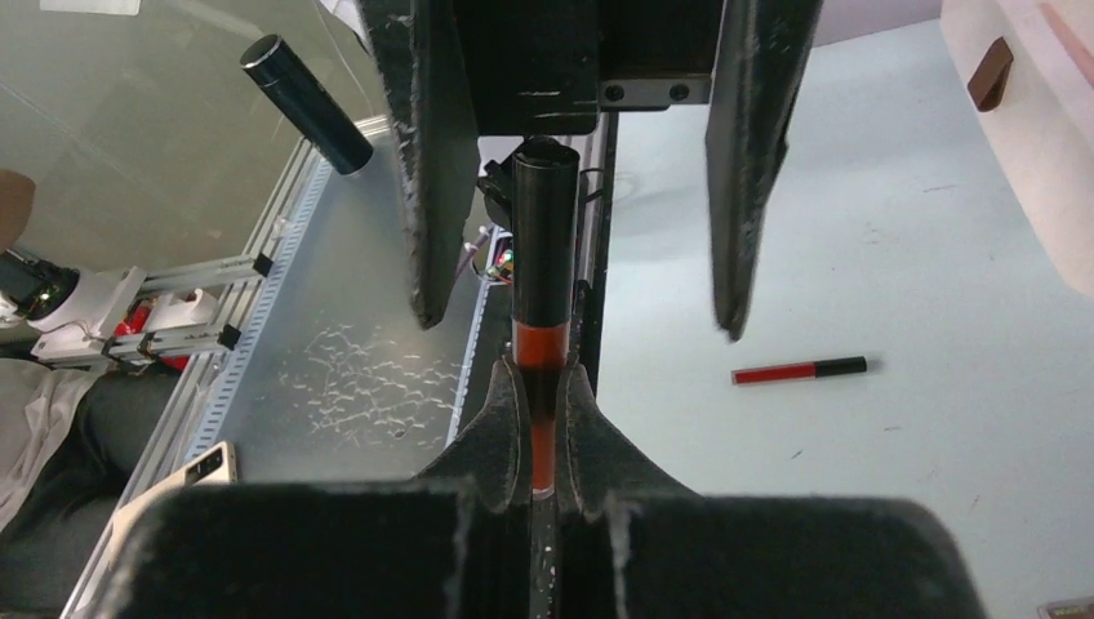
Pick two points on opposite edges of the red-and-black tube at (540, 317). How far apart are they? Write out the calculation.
Real size: about 1.2 cm
Edge pixels: (514, 317), (569, 319)
Size in pixels = sqrt((569 - 514)^2 + (319 - 317)^2) = 55 px
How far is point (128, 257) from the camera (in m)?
0.940
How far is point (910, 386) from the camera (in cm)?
42.7
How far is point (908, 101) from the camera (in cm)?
56.8
